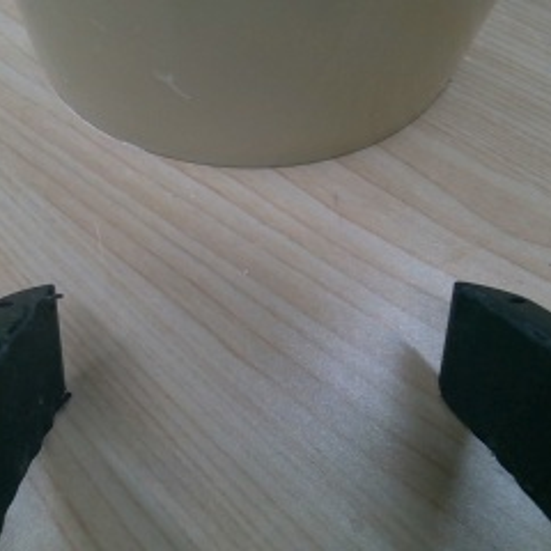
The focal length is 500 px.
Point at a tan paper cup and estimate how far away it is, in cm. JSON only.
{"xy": [237, 83], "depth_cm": 10.6}
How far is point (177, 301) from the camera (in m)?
0.11
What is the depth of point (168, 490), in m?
0.09
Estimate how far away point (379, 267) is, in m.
0.12
